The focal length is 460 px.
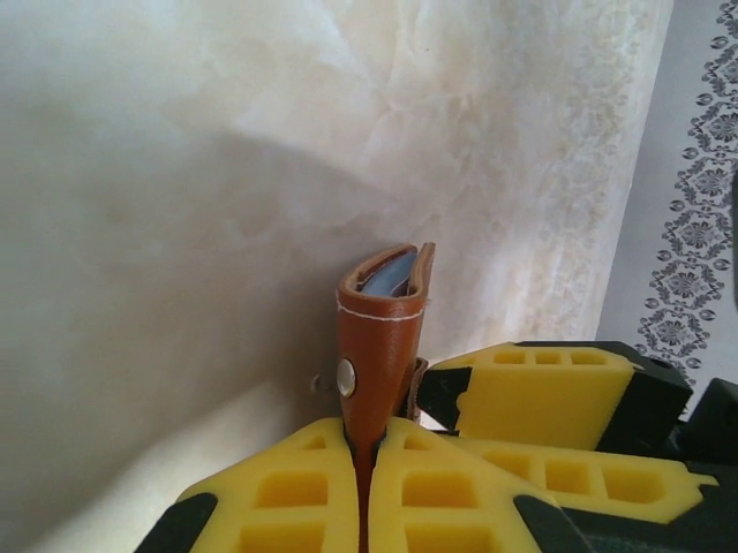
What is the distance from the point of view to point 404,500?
0.224 ft

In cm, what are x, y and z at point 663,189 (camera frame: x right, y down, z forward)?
(35.4, -10.6, 52.6)

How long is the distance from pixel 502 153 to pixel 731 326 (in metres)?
0.478

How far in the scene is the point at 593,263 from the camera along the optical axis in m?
0.414

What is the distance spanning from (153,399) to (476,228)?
0.143 meters

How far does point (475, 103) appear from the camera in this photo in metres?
0.166

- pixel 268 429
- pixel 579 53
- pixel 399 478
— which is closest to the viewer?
pixel 399 478

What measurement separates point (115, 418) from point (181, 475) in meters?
0.023

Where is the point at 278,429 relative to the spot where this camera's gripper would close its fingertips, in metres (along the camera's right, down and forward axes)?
(-0.023, 0.005, 0.025)

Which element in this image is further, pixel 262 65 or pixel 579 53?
pixel 579 53

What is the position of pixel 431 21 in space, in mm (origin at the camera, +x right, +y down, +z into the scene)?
(21, -77, 133)

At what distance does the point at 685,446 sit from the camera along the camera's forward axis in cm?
12.8

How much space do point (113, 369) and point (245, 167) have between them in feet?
0.150

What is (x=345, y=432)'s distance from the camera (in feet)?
0.274

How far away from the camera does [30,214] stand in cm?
6.5

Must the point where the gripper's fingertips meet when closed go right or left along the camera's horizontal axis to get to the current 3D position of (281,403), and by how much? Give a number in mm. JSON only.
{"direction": "left", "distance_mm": 21}

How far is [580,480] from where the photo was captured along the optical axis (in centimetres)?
9.1

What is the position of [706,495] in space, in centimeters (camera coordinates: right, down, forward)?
(6.3, 3.9, 8.2)

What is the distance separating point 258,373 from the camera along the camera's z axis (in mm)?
109

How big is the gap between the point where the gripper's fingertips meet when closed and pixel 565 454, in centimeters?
4.2

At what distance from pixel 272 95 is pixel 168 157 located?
2.7cm

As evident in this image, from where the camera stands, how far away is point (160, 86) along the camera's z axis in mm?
76

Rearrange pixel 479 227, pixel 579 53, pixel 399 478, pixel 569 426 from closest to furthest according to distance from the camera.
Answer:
pixel 399 478
pixel 569 426
pixel 479 227
pixel 579 53

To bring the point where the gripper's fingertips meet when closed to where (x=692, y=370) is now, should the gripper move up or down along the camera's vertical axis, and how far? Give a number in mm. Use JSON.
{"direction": "down", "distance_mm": 70}

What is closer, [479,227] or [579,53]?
[479,227]

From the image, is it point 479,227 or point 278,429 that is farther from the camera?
point 479,227

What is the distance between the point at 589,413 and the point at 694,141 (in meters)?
0.522
